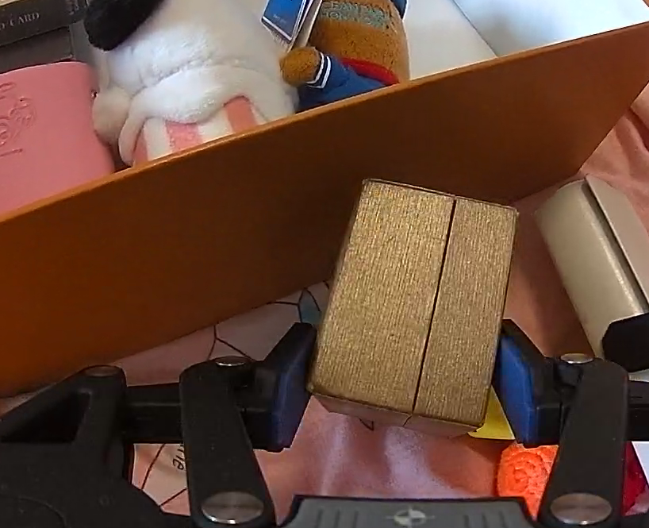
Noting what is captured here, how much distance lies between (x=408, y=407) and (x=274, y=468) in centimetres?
9.6

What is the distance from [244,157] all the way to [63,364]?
0.386 feet

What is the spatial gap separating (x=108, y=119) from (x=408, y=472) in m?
0.163

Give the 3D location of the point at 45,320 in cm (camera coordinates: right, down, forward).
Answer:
(-8.7, 1.9, 16.9)

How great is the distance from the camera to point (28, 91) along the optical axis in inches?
7.91

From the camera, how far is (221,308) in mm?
221

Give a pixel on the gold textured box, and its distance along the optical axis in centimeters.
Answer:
(417,310), 13.7 centimeters

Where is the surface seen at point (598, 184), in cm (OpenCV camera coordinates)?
(10.6, -3.0, 21.1)

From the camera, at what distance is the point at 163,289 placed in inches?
7.33

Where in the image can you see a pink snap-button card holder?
[0,147]

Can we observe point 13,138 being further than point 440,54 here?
No

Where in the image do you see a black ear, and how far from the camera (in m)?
[126, 9], 0.179 m

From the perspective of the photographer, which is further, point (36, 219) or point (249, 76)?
point (249, 76)

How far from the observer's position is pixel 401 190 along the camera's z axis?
0.487 ft

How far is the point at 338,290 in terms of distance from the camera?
0.460 feet

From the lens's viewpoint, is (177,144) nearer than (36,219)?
No

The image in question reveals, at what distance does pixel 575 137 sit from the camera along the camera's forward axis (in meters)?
0.226

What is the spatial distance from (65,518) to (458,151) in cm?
16.2

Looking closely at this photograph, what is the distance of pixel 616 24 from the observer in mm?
217

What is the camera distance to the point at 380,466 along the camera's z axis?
0.202m

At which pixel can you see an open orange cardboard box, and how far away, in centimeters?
[216, 235], 16.9 centimeters
